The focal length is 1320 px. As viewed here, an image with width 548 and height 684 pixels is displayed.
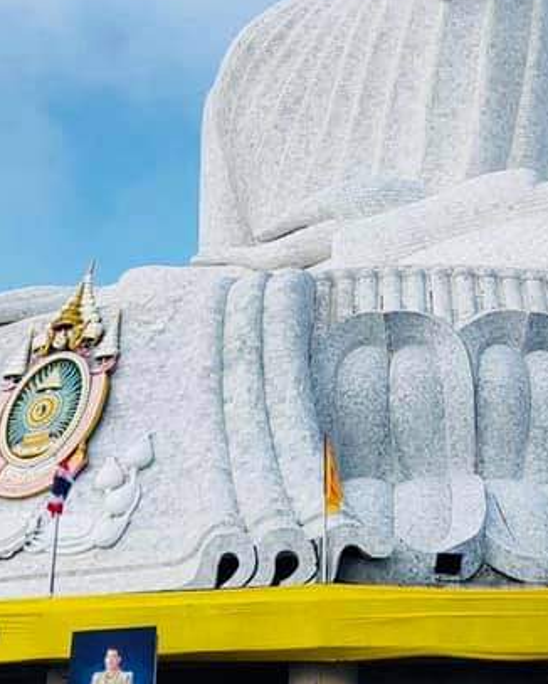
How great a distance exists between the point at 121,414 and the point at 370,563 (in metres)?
3.09

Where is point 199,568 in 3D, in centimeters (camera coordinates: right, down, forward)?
(-64, 196, 1142)

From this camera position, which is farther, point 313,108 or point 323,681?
point 313,108

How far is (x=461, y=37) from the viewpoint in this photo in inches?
719

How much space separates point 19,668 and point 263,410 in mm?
3253

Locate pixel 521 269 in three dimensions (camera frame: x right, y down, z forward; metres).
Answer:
(2.63, -0.77, 13.94)

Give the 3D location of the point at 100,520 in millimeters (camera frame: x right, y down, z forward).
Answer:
(-1628, 1677, 12527)

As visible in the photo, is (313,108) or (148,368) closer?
(148,368)

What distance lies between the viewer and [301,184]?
18.4m

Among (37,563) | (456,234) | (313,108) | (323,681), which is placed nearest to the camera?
(323,681)

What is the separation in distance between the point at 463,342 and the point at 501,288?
3.46ft

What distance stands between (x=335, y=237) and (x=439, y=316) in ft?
9.49

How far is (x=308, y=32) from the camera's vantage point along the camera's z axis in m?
19.5

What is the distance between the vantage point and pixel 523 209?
15555 millimetres

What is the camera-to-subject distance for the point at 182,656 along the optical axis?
10.7 meters

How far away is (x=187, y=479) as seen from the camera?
12.4 metres

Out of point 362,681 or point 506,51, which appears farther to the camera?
point 506,51

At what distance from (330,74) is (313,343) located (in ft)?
22.3

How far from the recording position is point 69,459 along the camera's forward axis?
43.0 feet

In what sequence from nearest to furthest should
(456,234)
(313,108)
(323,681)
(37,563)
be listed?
(323,681) → (37,563) → (456,234) → (313,108)

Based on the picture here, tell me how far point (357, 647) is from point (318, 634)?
1.06ft

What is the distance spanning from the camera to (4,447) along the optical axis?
13680 mm

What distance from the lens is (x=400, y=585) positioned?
11.4 m
